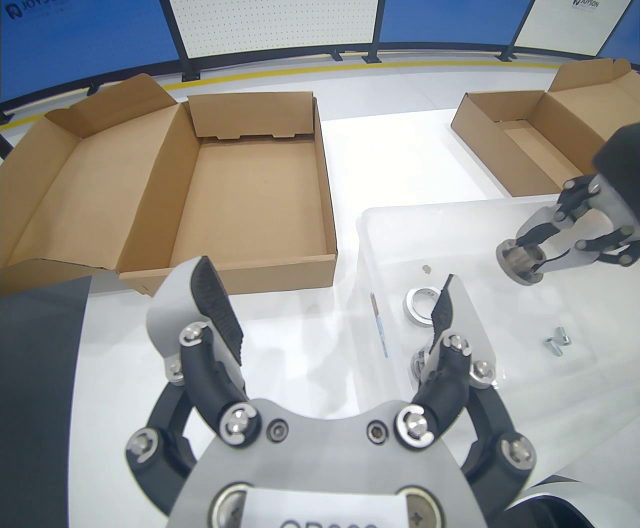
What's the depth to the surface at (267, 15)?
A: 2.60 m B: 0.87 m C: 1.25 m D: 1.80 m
C
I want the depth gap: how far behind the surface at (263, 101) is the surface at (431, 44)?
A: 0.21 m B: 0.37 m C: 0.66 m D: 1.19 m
D
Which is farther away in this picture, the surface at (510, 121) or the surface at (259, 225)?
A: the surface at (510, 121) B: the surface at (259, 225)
A
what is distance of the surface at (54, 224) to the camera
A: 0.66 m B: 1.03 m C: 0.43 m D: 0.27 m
D
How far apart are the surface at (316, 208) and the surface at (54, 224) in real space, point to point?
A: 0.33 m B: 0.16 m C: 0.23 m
A
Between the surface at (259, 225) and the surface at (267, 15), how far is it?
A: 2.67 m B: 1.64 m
B
